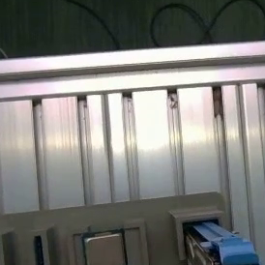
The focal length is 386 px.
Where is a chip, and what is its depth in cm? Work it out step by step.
Position in the image: (104, 253)
Edges: (85, 255), (124, 251)
Span in pixels = √((124 − 85)² + (255 − 251)²) = 39 px
Physical span ≈ 3.2 cm
Depth = focal length × physical span / span in pixels = 386 × 3.2 / 39 = 31.7 cm
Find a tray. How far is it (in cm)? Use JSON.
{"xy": [18, 230], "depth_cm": 32.6}
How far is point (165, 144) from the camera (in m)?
0.34
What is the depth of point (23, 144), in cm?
33.7
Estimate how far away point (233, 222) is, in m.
0.34
